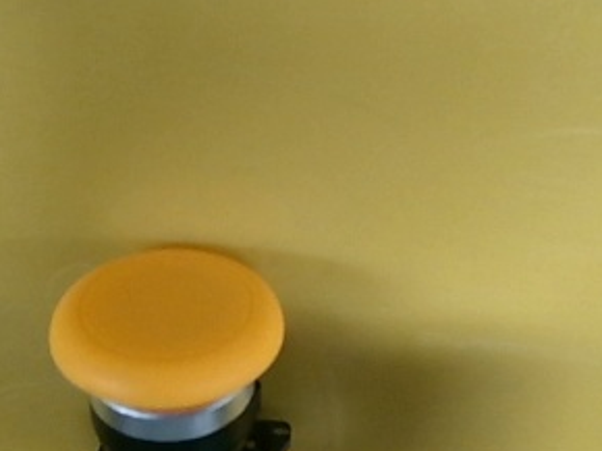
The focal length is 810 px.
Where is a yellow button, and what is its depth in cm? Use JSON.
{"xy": [167, 329], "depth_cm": 13.2}
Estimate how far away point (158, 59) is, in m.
0.135
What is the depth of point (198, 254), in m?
0.147
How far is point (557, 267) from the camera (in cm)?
14.2
